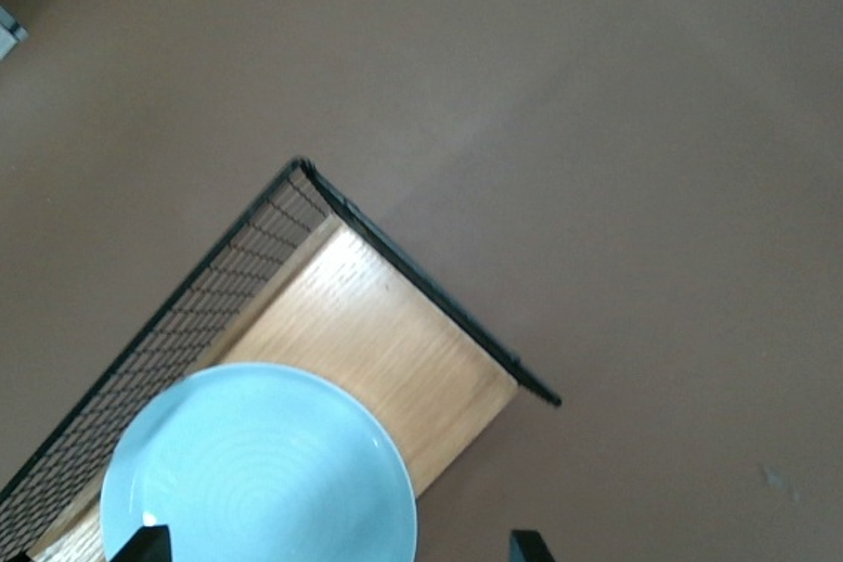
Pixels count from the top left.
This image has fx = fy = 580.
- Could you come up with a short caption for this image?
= A blue plate sits on a wooden base with black mesh sides.
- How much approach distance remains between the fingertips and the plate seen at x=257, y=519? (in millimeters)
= 168
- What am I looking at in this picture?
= A round light blue plate rests on a wooden surface edged with black wire mesh, seen from above against a plain brown background.
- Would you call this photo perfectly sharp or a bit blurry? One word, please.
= Blurry
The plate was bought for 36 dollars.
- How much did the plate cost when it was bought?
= The plate cost 36 dollars.
